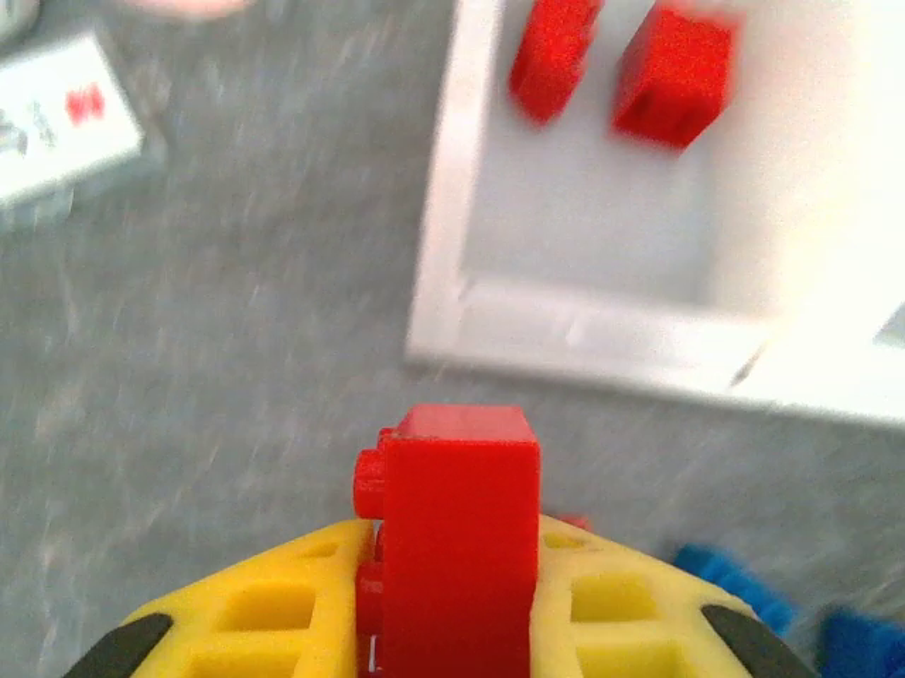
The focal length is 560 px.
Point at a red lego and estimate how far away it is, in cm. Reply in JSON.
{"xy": [450, 480], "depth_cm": 6.8}
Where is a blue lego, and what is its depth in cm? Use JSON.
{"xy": [709, 564], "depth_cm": 17.7}
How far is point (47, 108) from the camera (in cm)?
18.8
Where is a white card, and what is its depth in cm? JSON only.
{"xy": [71, 126], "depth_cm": 18.8}
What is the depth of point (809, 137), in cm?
16.4
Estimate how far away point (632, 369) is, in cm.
17.3
